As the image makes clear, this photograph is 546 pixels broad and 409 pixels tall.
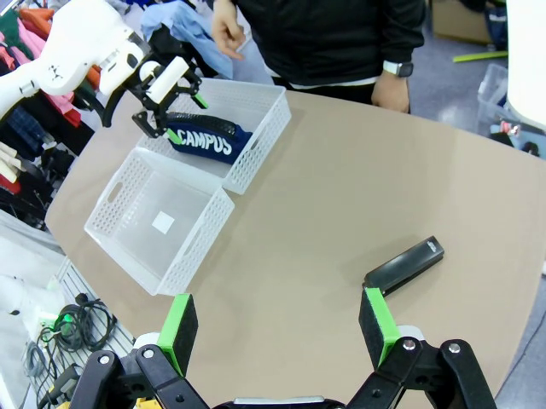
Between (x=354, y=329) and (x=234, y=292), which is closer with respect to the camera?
(x=354, y=329)

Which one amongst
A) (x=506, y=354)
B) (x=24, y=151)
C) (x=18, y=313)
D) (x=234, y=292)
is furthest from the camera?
(x=24, y=151)

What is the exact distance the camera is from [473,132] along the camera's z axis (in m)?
1.38

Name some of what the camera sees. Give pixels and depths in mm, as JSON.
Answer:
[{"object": "stapler", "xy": [403, 267], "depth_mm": 364}]

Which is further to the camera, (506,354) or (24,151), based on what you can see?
(24,151)

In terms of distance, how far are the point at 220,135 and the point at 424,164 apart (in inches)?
14.07

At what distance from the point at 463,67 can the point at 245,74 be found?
5.246ft

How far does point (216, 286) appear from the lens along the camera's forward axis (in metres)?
0.50

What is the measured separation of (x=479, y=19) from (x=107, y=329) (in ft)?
7.97

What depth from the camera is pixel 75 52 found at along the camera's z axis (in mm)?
361

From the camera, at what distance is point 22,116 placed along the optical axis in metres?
1.30

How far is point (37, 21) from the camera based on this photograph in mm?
1172

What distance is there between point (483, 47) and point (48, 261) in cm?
329.4

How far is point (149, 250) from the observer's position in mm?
585

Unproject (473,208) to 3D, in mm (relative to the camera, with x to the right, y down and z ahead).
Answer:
(298, -5, 397)

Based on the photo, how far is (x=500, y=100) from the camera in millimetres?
1336

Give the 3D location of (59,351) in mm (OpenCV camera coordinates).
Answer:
(-644, 421, 702)

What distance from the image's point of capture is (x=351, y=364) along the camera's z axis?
0.37 metres
